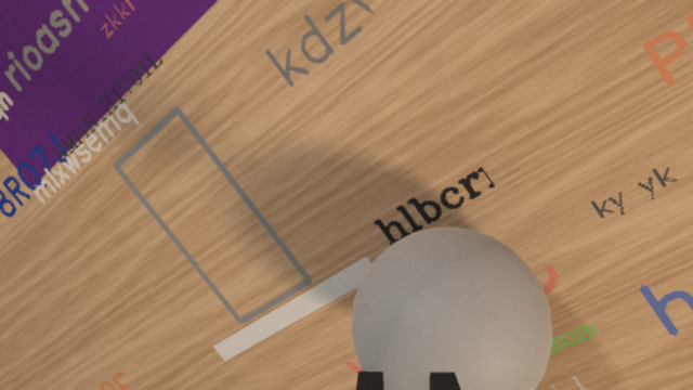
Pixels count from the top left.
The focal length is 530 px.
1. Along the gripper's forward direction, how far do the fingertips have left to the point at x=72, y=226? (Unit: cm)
12.6 cm
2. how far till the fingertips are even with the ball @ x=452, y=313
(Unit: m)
0.020 m
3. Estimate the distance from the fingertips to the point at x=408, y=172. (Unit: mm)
89 mm
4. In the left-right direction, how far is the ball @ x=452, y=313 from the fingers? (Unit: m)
0.014 m right
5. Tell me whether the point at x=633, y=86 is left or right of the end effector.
right
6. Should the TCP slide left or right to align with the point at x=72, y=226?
left
